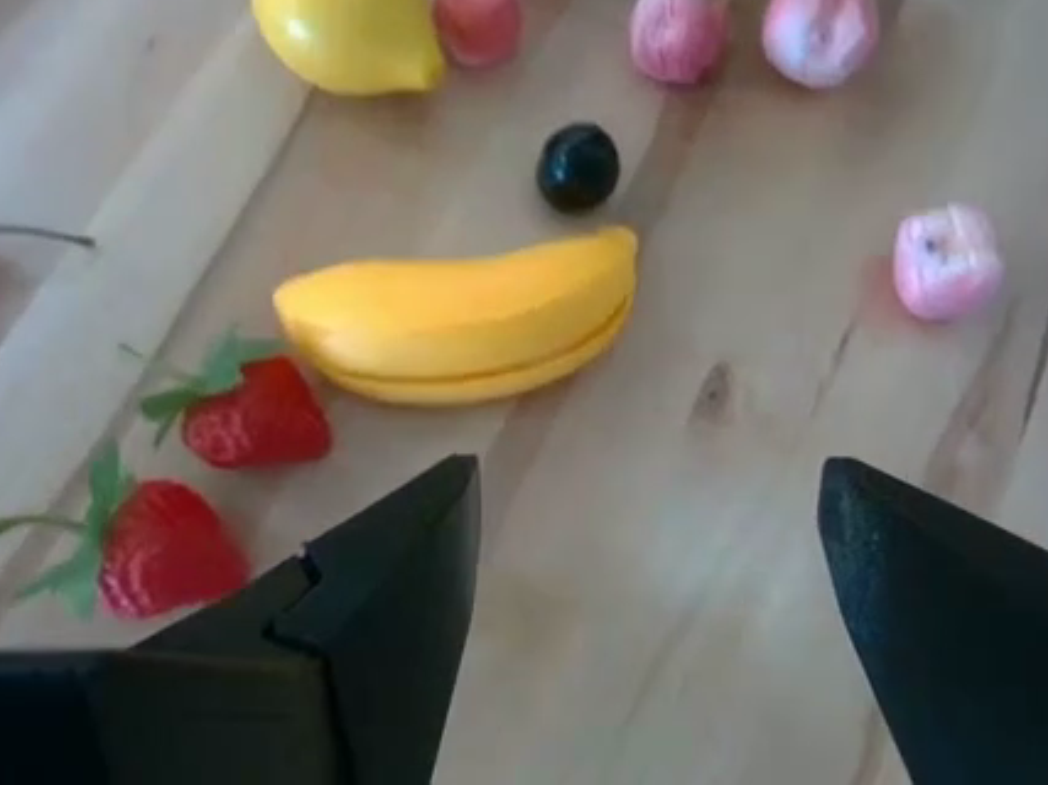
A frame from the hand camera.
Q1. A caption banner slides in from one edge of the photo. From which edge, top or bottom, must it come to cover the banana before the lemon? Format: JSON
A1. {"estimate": "bottom"}

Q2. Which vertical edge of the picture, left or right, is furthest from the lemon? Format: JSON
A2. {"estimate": "right"}

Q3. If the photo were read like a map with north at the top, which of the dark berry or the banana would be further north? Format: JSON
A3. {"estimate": "the dark berry"}

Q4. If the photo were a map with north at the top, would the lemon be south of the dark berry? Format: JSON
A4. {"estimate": "no"}

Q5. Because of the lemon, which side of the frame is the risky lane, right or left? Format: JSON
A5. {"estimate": "left"}

